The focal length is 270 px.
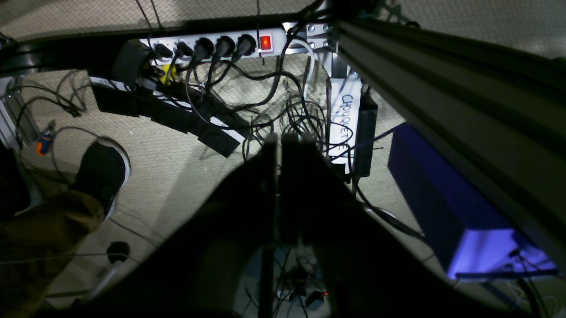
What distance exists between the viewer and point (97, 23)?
54.0 cm

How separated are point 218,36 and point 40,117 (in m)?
0.507

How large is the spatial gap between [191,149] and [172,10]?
309 millimetres

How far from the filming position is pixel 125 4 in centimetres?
51.7

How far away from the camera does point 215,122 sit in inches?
24.50

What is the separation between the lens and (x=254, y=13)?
1.671 ft

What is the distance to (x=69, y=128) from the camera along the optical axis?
0.673 metres

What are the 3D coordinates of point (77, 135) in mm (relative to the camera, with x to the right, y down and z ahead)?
(-516, -58, 679)

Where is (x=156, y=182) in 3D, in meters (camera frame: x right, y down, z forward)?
(-0.350, 0.065, 0.744)

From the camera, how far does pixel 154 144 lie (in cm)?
68.7

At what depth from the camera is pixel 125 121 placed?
2.166ft

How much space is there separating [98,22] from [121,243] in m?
0.644

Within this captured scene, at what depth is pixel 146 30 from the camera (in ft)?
1.776

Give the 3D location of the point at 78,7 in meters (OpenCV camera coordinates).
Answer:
(-0.395, -0.293, 0.529)

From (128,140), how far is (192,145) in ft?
0.538

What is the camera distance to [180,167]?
714mm
